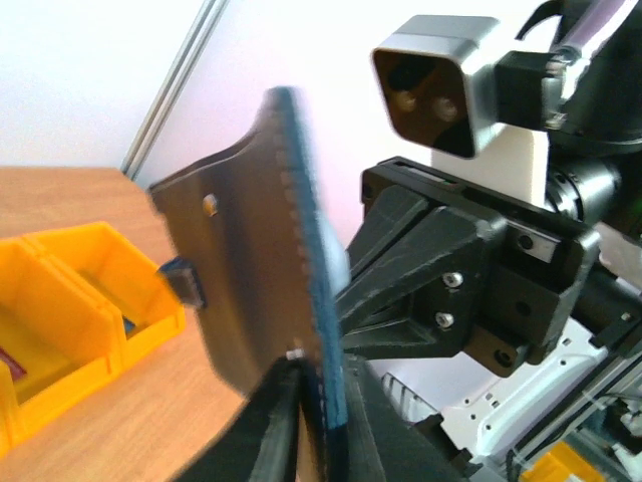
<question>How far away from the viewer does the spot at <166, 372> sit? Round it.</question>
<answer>roughly 49 centimeters</answer>
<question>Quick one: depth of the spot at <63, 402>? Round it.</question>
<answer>roughly 35 centimeters</answer>
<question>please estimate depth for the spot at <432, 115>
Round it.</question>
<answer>roughly 14 centimeters</answer>
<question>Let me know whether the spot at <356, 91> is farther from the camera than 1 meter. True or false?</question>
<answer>false</answer>
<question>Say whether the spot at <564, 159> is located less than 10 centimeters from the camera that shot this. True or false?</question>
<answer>false</answer>
